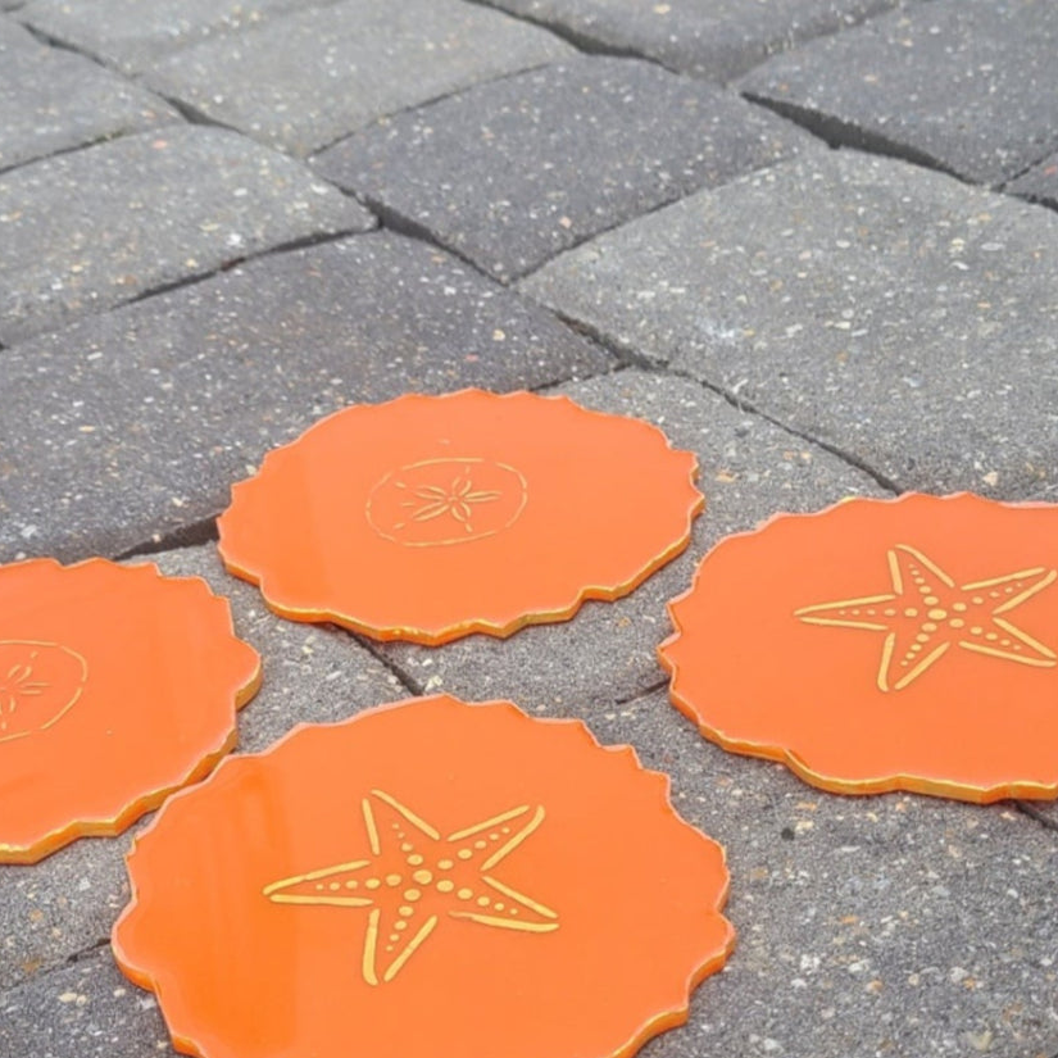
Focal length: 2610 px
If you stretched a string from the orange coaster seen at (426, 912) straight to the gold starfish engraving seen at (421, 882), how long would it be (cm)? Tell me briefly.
Around 0.8 centimetres, point to point.
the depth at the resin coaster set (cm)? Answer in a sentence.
It's 46.6 centimetres away.
